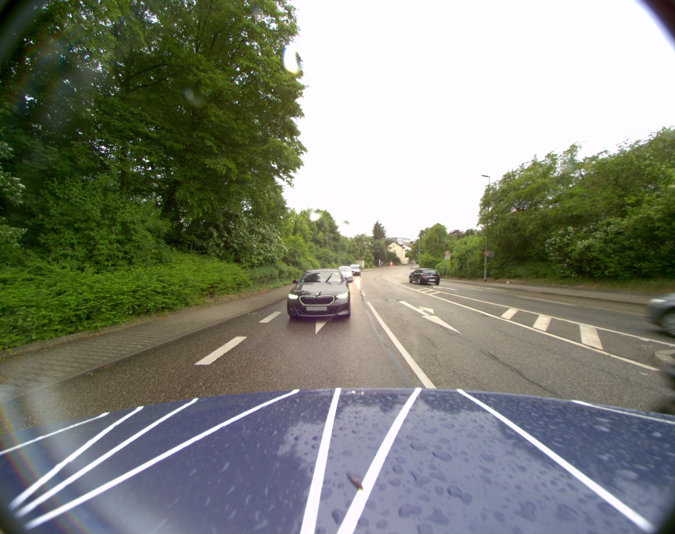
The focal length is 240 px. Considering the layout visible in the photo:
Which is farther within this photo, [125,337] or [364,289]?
[364,289]

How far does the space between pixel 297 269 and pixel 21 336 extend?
51.9ft

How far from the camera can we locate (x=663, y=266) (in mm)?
10767

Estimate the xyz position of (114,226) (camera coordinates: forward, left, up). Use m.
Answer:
(6.37, 6.02, 1.14)

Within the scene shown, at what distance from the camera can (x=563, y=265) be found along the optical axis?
15.2 metres

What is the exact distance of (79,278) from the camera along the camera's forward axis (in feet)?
18.1

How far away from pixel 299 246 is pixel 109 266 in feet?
62.4

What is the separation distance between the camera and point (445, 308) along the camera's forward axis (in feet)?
30.7

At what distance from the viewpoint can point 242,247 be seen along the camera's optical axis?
503 inches

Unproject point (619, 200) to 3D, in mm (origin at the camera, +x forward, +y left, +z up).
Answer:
(12294, -14539, 3559)

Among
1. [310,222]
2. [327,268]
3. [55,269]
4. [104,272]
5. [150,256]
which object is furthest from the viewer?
[310,222]

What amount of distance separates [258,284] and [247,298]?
2.06 metres

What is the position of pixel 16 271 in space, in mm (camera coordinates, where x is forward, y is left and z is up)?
(5267, 7161, -37)

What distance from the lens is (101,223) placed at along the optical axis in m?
6.34

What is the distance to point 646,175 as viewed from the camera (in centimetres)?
1118

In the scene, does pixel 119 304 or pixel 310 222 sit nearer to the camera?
pixel 119 304

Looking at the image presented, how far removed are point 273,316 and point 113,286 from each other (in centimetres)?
424

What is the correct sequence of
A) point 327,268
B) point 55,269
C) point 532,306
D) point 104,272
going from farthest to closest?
point 327,268, point 532,306, point 104,272, point 55,269

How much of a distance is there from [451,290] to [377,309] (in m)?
9.37

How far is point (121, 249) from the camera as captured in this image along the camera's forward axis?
653cm

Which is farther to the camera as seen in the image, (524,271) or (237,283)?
(524,271)

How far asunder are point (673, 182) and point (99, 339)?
69.1 ft

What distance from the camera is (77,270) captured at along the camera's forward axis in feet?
18.7
